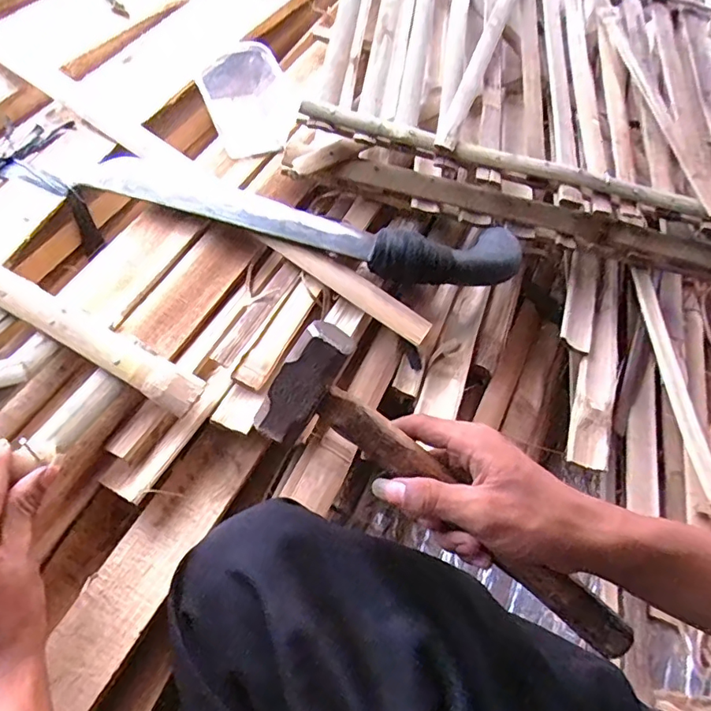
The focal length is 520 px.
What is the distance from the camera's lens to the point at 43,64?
0.503m

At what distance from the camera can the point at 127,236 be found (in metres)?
0.438

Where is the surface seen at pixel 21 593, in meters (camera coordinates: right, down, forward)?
(-0.184, 0.131, 0.285)

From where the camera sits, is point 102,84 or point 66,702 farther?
point 102,84

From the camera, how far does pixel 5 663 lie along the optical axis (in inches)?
10.45

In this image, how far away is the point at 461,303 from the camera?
49.9 centimetres

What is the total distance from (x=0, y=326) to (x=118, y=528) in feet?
0.567

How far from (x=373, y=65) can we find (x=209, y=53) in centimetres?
17.6

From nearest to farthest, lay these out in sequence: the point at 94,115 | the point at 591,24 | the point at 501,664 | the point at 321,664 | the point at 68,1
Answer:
the point at 321,664, the point at 501,664, the point at 94,115, the point at 68,1, the point at 591,24

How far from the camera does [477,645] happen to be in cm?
31.3

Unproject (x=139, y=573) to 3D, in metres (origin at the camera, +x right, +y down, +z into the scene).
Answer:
(-0.151, 0.152, 0.361)

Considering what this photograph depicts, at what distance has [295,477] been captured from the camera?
0.395 m

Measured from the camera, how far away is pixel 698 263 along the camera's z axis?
1.689 ft

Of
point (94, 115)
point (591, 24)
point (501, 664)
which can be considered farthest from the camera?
point (591, 24)

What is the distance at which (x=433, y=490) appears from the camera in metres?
0.292

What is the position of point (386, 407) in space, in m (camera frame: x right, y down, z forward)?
(0.028, 0.047, 0.470)

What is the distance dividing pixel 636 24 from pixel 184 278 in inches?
24.56

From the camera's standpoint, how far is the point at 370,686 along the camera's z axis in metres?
0.282

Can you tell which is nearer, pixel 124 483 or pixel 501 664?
pixel 501 664

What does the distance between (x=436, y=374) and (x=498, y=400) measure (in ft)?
0.221

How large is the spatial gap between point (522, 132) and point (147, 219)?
376 millimetres

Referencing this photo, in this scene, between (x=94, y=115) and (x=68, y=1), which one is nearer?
(x=94, y=115)

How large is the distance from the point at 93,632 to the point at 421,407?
0.289 meters
